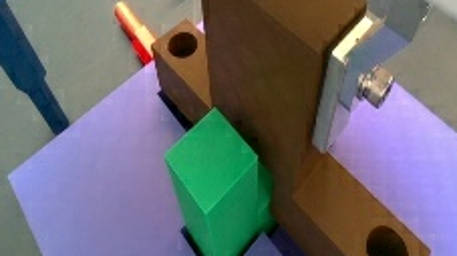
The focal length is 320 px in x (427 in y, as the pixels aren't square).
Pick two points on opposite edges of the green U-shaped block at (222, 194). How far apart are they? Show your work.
Real span ≈ 6.3 cm
Edges: (187, 133), (250, 241)
Apparent span = √((250 - 187)² + (241 - 133)²) = 125 px
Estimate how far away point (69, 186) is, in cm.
19.5
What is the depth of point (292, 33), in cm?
11.0
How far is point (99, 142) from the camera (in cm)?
20.9
